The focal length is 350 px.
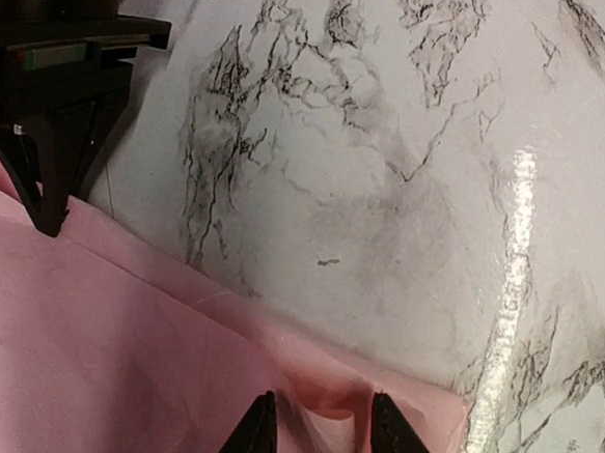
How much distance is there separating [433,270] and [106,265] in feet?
0.47

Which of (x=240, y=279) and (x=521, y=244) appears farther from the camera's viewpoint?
(x=240, y=279)

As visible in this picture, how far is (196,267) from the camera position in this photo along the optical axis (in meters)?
0.14

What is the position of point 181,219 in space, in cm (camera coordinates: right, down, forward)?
(-5.2, -0.3, 14.4)

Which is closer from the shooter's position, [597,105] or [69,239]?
[597,105]

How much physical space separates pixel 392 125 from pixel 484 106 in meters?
0.04

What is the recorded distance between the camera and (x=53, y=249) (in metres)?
0.15

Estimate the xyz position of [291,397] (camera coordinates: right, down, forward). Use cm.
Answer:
(-0.5, 6.4, 12.0)

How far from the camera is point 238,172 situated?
0.460 ft

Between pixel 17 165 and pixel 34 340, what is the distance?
9.5cm

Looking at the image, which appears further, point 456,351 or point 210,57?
point 210,57

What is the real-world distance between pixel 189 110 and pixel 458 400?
0.17 metres

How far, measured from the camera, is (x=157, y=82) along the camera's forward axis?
0.16 m

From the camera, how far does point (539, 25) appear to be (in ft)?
0.39

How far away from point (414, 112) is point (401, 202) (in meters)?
0.04

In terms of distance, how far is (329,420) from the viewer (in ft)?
0.37

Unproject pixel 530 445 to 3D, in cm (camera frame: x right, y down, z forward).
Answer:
(8.8, 8.6, 9.8)

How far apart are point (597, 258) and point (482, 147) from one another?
0.213 feet

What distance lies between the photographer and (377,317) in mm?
120

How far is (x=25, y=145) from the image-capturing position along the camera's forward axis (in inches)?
4.88

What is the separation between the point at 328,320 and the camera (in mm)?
124
